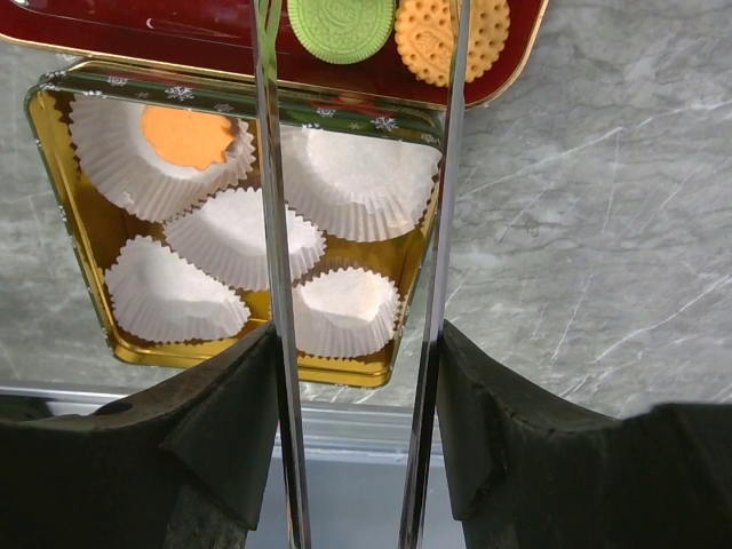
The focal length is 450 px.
If a visual-servo error is the green round cookie's pixel position minus the perforated orange biscuit's, does the x part of that error point right or left?
Left.
Is the perforated orange biscuit closest to the left or right edge of the photo?
Right.
